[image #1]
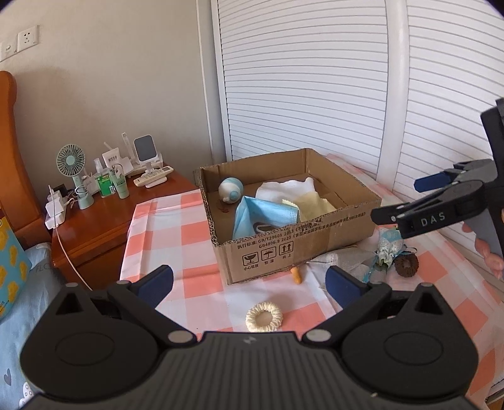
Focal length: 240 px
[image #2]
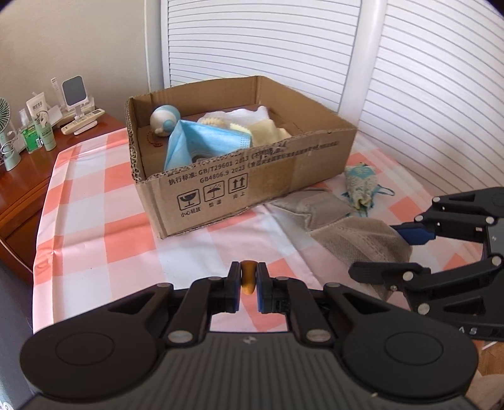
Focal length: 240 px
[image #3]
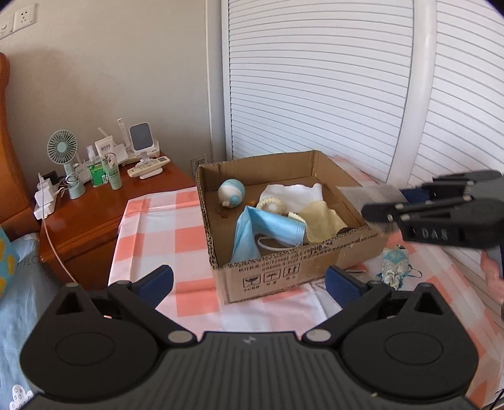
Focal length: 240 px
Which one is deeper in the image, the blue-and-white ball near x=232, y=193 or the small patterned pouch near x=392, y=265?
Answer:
The blue-and-white ball.
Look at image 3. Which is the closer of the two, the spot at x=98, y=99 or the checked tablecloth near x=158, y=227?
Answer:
The checked tablecloth near x=158, y=227.
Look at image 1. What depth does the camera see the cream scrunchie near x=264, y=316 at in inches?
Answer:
Roughly 10.1in.
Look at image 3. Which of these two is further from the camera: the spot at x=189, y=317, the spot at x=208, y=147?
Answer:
The spot at x=208, y=147.
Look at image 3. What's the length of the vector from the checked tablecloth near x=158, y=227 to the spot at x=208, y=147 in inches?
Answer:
Roughly 28.8in.
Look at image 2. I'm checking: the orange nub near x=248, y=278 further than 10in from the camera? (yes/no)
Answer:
No.
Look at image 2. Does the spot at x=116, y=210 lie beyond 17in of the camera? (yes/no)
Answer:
No.
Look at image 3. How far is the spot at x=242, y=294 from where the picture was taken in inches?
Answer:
Roughly 10.4in.
